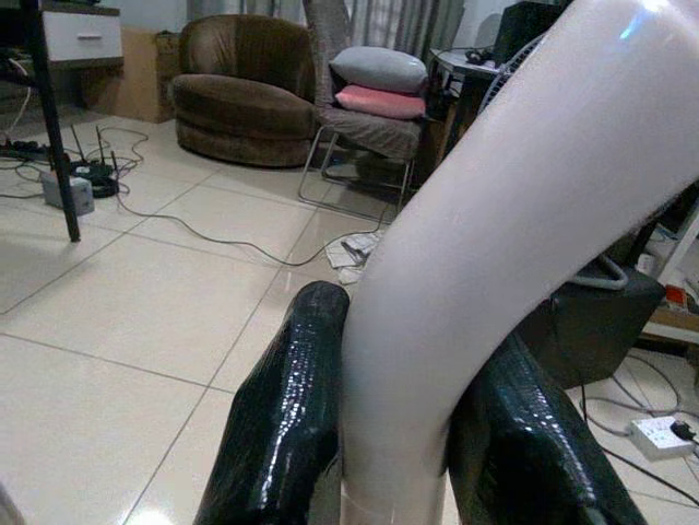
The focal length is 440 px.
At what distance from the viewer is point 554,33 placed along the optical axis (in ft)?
0.211

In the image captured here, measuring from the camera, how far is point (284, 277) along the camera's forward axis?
1.311 meters

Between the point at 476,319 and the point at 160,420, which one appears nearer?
the point at 476,319

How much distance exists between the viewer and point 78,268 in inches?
46.49

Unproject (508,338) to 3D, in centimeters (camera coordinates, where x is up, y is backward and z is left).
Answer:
(-1.4, -7.7, -2.8)

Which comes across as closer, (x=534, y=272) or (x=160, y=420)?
(x=534, y=272)

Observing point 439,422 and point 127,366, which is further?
point 127,366

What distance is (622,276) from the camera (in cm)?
98.6

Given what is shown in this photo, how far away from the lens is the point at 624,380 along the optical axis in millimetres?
1147

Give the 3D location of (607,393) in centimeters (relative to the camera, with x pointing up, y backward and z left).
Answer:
(-33.0, -109.0, -64.0)

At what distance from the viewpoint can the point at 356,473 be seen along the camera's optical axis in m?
0.078

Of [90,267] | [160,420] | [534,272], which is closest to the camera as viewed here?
[534,272]

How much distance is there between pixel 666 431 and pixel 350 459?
1177 mm

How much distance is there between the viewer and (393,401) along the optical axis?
0.067 meters

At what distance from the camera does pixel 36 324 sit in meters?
0.982

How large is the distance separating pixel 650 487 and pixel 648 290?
0.411 meters

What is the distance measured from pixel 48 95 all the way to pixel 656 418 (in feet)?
5.434

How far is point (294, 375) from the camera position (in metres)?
0.062

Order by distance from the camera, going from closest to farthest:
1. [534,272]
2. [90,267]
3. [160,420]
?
[534,272] → [160,420] → [90,267]

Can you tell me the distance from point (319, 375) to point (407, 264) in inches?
0.82

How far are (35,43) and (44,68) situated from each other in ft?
0.194

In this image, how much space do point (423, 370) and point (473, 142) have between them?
33mm

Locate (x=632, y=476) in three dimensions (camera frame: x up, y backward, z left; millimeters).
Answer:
(-438, -892, -574)
